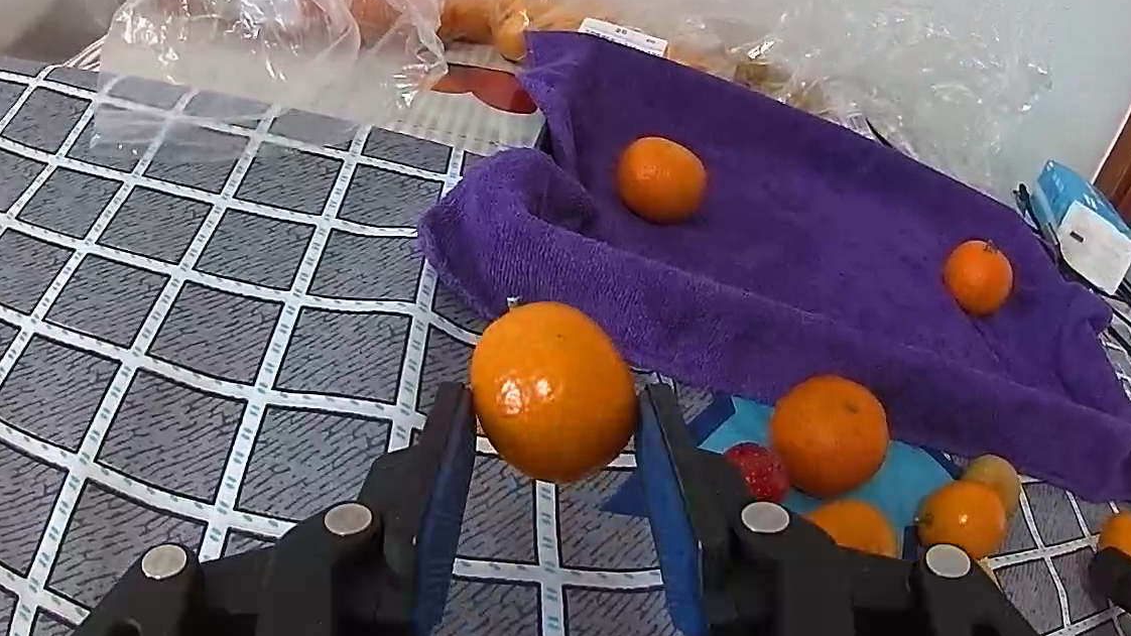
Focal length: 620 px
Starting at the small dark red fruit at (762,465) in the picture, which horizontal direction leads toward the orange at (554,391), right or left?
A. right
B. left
B

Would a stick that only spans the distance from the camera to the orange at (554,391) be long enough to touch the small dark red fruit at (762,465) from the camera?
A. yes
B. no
B

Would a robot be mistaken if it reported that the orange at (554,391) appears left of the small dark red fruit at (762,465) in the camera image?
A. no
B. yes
A

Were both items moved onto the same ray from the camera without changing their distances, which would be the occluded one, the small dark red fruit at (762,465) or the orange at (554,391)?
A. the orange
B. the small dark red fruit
B

